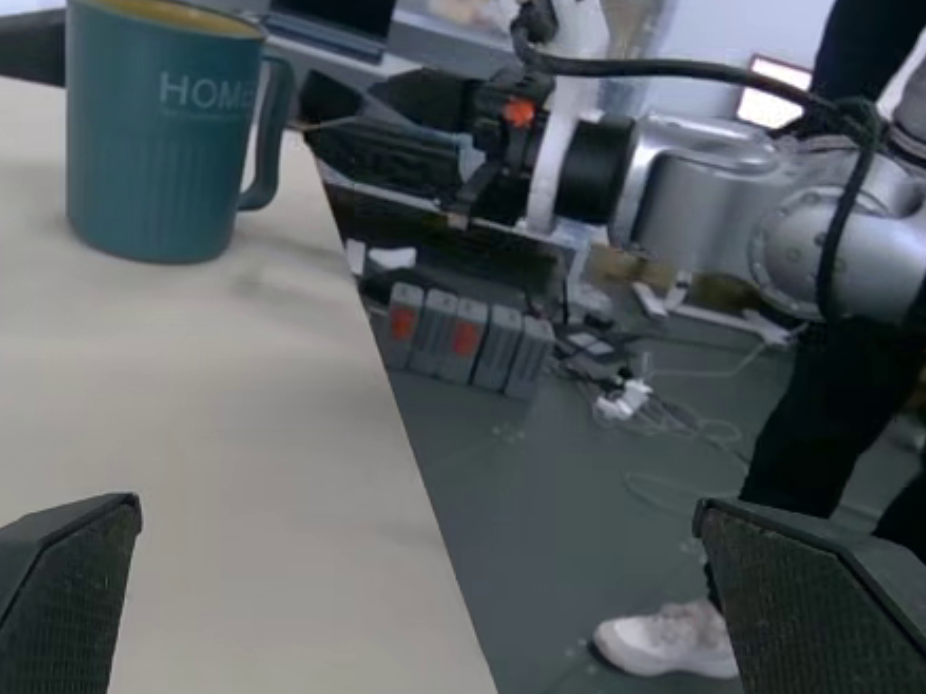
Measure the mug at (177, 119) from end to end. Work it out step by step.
Real size ≈ 12.5 cm
Edge pixels: (172, 262), (182, 3)
Apparent size = √((182 − 172)² + (262 − 3)²) = 259 px
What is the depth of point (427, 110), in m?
0.399
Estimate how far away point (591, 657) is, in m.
1.392
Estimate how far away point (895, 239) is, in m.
0.312
